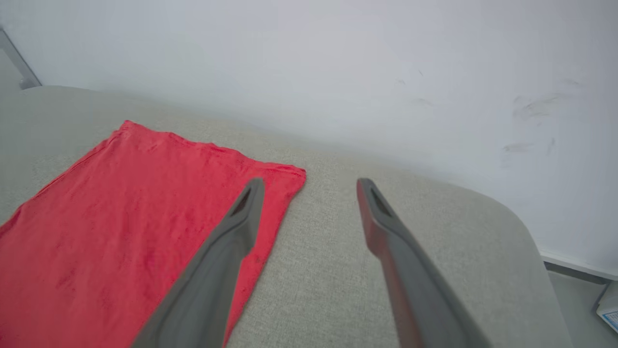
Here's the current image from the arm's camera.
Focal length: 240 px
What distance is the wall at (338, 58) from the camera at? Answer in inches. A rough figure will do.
18
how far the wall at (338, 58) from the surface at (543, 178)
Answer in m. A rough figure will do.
0.50
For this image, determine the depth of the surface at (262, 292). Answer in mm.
251
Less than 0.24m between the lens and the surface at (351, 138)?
No
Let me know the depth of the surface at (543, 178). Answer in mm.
475
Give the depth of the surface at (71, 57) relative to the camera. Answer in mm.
673
